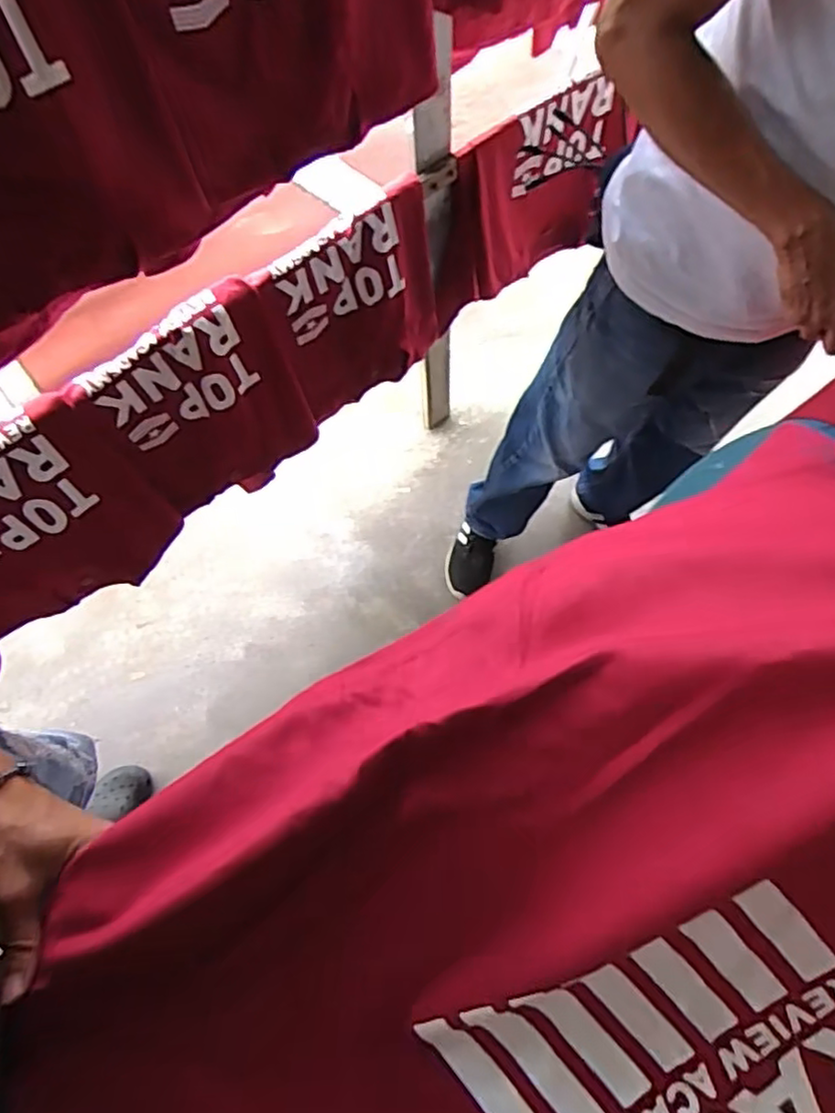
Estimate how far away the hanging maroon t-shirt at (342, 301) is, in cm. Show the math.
Opposite edges: (249, 283), (421, 187)
Real span ≈ 34.5 cm
Span in pixels = √((421 - 249)² + (283 - 187)²) = 197 px
Focal length ≈ 660 px
Distance from the camera = focal length · real span / span in pixels = 660 · 34.5 / 197 = 115.6 cm
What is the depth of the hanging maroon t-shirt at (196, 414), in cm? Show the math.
Opposite edges: (120, 450), (276, 335)
Real span ≈ 31.7 cm
Span in pixels = √((276 - 120)² + (450 - 335)²) = 194 px
Distance from the camera = focal length · real span / span in pixels = 660 · 31.7 / 194 = 107.8 cm
